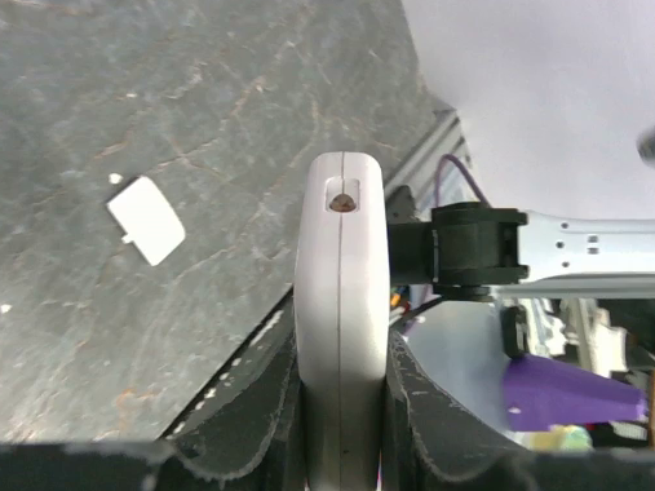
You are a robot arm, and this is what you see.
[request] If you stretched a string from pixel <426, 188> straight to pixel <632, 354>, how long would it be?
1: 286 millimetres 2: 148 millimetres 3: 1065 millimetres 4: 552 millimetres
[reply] 3: 1065 millimetres
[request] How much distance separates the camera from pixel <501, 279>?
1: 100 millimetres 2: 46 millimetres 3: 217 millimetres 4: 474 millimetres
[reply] 4: 474 millimetres
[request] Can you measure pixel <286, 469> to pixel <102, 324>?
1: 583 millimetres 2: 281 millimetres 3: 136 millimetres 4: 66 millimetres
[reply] 2: 281 millimetres
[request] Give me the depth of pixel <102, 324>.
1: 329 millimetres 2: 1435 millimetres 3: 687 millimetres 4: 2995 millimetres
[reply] 1: 329 millimetres
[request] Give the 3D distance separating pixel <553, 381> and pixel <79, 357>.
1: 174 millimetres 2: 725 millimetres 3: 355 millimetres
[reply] 2: 725 millimetres
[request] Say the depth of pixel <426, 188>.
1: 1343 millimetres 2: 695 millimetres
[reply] 2: 695 millimetres
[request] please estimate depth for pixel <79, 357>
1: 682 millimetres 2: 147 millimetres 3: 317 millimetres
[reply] 3: 317 millimetres
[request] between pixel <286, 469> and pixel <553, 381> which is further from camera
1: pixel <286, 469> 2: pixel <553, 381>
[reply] 2: pixel <553, 381>
